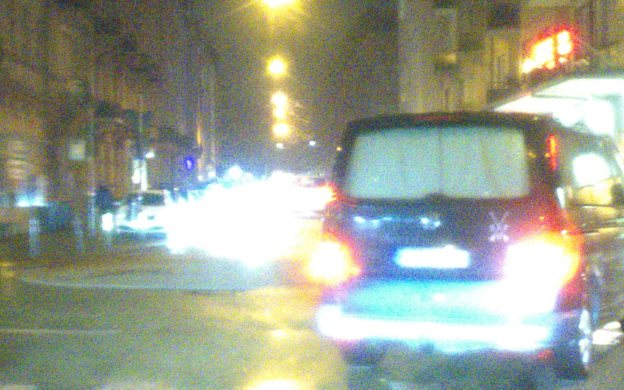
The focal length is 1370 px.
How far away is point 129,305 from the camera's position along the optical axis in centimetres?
1597

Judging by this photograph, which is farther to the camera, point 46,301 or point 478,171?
point 46,301

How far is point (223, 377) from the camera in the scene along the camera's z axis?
10095mm

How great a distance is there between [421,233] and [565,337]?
1.17m

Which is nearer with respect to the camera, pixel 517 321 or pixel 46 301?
pixel 517 321

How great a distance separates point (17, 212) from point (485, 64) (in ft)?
74.2

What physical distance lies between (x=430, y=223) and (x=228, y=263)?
12273 mm

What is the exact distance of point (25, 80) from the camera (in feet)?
133

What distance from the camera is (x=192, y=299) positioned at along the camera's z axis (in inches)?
635

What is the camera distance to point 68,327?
13611 mm

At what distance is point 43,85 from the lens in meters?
44.1

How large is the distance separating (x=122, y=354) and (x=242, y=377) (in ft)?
5.72

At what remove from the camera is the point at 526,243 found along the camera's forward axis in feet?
29.8

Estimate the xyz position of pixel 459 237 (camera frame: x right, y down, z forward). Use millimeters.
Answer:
(995, 287, 9268)

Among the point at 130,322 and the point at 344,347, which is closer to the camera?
the point at 344,347

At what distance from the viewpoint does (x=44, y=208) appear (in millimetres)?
44407

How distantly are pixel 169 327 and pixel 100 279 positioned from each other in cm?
600

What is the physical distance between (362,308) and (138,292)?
8.91 m

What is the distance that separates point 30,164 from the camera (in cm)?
4442

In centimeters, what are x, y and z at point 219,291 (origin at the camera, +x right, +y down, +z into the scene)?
(-120, 125, 1775)

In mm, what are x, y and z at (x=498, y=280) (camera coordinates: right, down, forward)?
(1251, 571, 9208)

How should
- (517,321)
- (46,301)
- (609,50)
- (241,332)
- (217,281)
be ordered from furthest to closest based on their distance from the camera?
(609,50) > (217,281) > (46,301) > (241,332) > (517,321)

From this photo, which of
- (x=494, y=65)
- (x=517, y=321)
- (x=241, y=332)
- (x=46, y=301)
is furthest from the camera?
(x=494, y=65)
